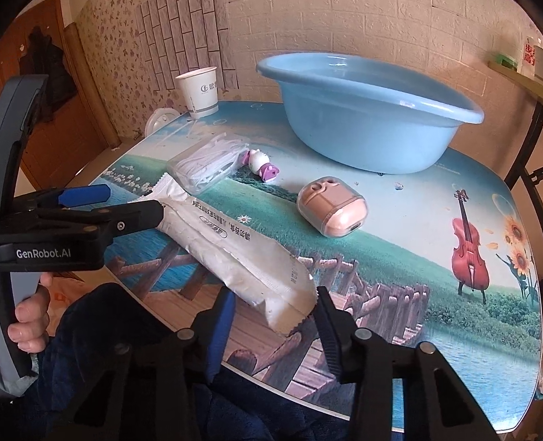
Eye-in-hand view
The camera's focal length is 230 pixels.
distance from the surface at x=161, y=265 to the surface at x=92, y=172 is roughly 208.9 centimetres
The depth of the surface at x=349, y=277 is 13.5 centimetres.
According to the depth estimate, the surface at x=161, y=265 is 15.2 centimetres from the camera.
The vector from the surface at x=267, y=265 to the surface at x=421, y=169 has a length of 18.6 centimetres.
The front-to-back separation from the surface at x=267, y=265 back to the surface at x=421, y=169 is 6.4 centimetres.
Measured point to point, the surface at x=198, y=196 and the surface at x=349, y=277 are 14.8 centimetres apart.
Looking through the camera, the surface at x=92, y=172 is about 149.8 centimetres away.
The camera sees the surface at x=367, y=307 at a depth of 12.0 centimetres.
